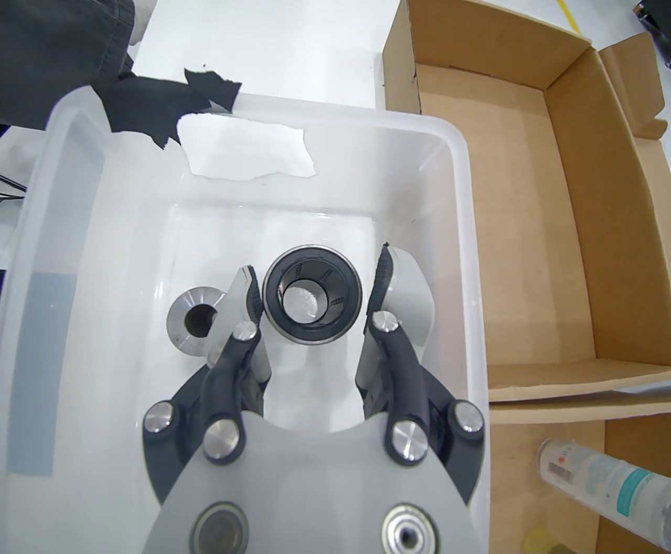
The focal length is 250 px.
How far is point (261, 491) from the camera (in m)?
0.049
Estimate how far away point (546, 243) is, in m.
0.234
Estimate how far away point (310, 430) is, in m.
0.180
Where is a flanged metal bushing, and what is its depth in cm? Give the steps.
Pixel: (193, 320)
Opposite edges: (181, 351), (201, 286)
Apparent span = √((201 - 181)² + (351 - 286)²) = 68 px
Physical span ≈ 3.6 cm
Depth = focal length · physical span / apparent span = 250 · 3.6 / 68 = 13.2 cm
